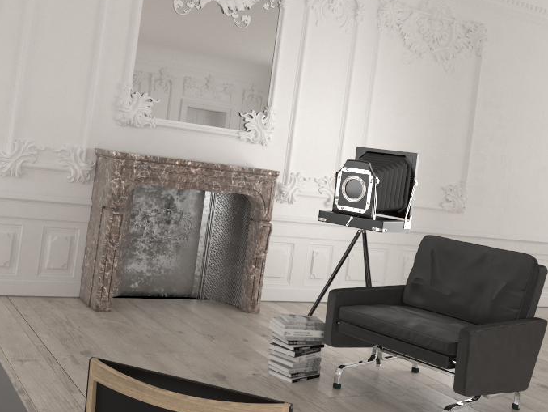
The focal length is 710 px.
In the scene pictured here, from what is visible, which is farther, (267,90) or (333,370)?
(267,90)

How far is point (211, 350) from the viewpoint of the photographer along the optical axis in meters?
4.94

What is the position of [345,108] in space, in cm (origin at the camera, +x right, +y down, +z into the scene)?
(71, -97, 706)

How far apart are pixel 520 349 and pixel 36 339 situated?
2.96 metres

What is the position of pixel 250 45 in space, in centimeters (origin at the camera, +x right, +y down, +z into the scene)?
(-21, -146, 644)

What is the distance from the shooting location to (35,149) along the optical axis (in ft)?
18.3

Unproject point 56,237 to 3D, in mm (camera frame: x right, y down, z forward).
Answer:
(-1762, 256, 5734)

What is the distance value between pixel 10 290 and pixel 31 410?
2.33 m

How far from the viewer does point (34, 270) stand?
5.68m

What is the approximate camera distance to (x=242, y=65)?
6.42 metres

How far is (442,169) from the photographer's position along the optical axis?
7830mm

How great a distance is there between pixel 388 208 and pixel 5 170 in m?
2.93

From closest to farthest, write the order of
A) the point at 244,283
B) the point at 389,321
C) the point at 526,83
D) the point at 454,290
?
the point at 389,321
the point at 454,290
the point at 244,283
the point at 526,83

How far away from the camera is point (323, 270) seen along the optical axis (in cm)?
715

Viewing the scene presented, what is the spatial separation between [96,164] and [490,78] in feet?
15.1

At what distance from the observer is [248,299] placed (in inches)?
246

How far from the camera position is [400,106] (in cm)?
742

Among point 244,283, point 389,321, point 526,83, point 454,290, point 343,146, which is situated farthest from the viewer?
point 526,83

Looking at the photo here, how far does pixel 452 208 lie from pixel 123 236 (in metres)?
3.70

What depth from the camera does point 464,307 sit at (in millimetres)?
4679

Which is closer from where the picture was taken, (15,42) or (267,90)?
(15,42)

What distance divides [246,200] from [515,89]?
3.76m

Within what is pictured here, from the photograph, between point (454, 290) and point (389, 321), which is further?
point (454, 290)
